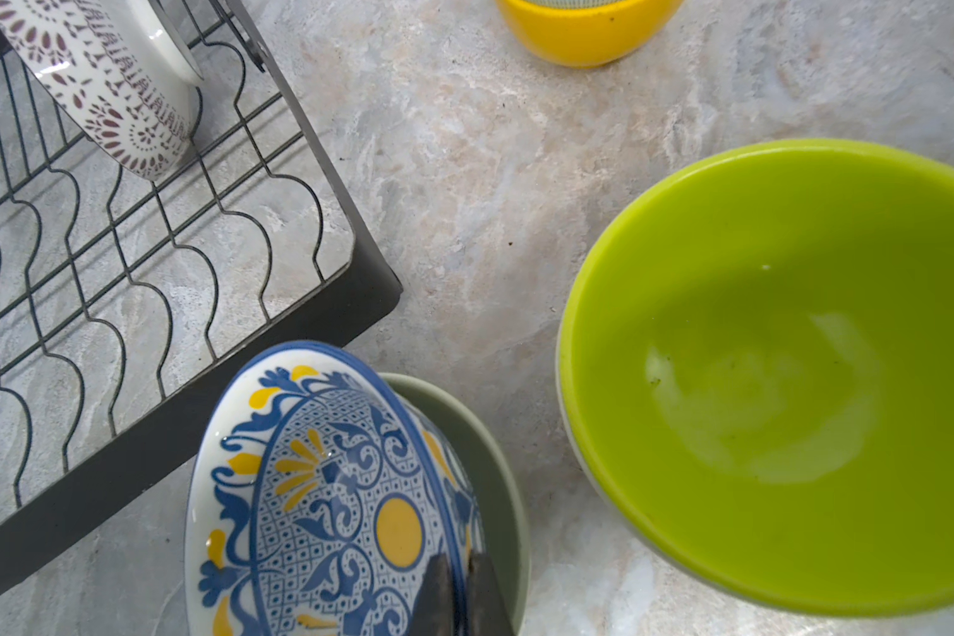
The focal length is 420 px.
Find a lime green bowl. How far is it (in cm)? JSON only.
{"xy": [817, 336], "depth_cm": 14.6}
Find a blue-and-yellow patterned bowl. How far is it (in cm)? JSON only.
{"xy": [333, 496], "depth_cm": 15.0}
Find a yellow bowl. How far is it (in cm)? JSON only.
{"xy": [594, 36], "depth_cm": 20.1}
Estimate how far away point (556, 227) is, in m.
0.222
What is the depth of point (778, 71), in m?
0.214
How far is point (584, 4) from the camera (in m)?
0.187
